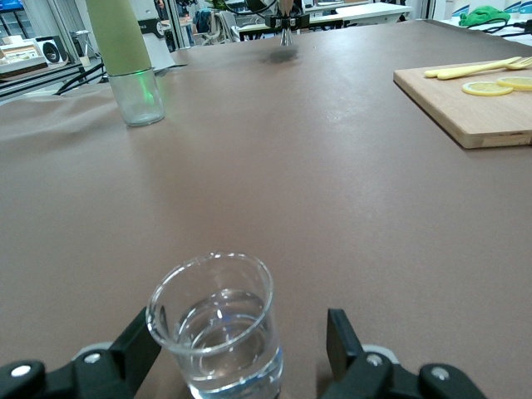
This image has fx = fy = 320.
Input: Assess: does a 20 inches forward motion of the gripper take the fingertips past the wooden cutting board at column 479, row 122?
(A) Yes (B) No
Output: A
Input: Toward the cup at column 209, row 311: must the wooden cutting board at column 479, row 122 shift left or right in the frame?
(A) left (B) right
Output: A
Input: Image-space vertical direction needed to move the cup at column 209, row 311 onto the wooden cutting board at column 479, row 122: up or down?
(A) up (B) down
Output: A
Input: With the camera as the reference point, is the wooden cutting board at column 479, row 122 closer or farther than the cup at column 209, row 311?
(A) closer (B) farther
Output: B
